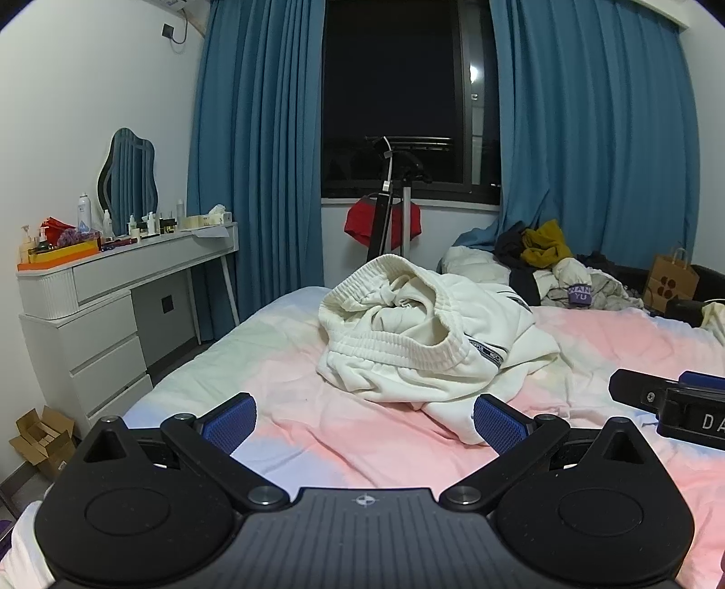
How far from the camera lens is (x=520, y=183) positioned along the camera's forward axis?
4.753 ft

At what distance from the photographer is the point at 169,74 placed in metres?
1.368

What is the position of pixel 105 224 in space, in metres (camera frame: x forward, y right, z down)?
(1.170, -1.184, -0.416)

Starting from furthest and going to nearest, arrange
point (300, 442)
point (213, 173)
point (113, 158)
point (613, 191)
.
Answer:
point (213, 173)
point (613, 191)
point (113, 158)
point (300, 442)

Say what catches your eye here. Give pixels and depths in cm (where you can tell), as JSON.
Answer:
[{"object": "red garment", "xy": [360, 221], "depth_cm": 159.3}, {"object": "brown paper bag", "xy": [671, 281]}, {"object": "white dresser", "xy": [113, 313], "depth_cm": 97.7}]

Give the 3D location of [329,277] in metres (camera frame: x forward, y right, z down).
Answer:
(1.959, -0.212, -0.225)

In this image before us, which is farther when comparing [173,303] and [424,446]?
[173,303]

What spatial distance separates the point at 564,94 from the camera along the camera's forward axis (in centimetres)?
126.1

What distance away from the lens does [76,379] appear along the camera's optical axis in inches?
31.60

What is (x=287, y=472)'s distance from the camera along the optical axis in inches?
12.04

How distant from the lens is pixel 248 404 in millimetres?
125

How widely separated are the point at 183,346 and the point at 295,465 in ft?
6.427

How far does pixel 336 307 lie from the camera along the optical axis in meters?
0.600

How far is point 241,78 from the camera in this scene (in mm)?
1571

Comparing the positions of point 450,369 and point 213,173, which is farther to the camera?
point 213,173

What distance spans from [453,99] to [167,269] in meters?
1.717

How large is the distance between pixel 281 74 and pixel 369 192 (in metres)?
0.889

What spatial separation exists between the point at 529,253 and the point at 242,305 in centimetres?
162.8
